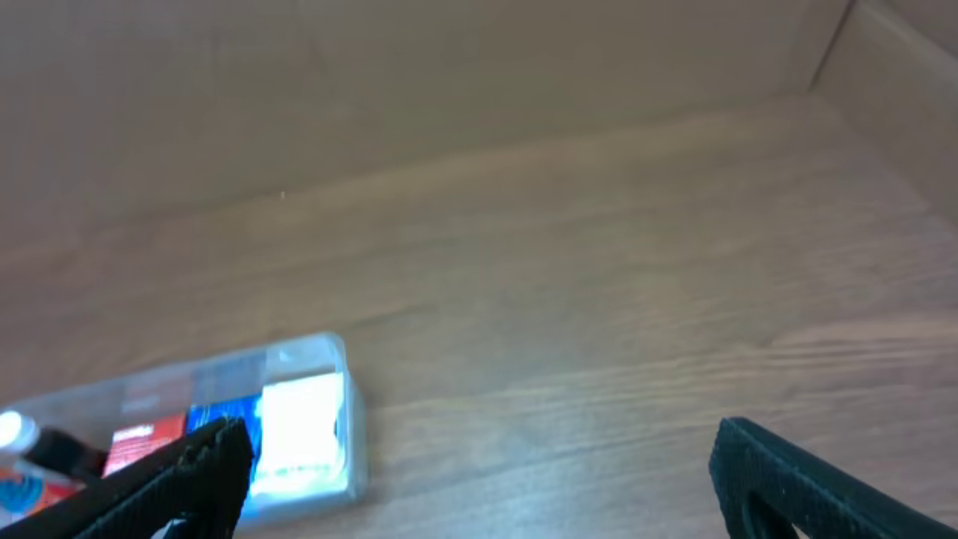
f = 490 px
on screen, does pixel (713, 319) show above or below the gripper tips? above
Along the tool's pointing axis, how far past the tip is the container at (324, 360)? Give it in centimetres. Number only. 31.2
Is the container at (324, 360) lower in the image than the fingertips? no
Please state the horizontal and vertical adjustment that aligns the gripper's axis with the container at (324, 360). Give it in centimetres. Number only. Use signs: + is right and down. (-14.6, 20.2)
